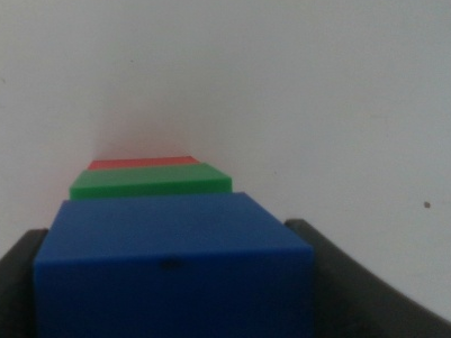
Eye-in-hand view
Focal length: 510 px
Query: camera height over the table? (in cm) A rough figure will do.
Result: Approx. 25 centimetres.
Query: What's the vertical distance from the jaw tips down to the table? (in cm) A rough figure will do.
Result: Approx. 14 centimetres.
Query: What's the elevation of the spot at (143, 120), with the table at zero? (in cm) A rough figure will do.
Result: Approx. 0 centimetres.
